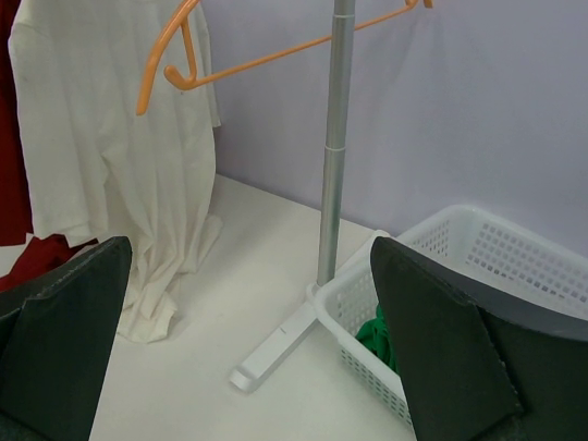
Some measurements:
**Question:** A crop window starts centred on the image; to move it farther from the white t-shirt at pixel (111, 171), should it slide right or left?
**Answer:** right

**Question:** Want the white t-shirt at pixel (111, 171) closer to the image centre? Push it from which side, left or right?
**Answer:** left

